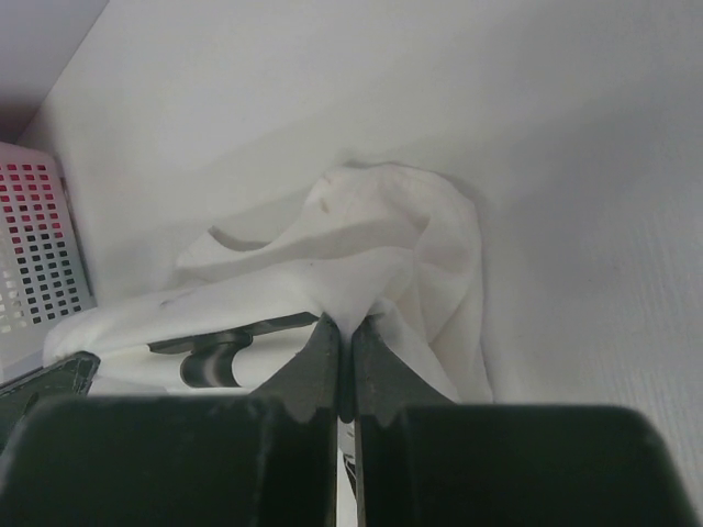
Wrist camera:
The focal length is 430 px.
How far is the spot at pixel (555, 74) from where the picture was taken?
Looks like 5.9 inches.
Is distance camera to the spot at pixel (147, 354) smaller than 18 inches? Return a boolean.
true
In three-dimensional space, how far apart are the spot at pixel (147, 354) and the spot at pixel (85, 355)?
Best guess: 2.3 inches.
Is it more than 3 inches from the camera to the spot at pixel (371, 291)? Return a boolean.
true
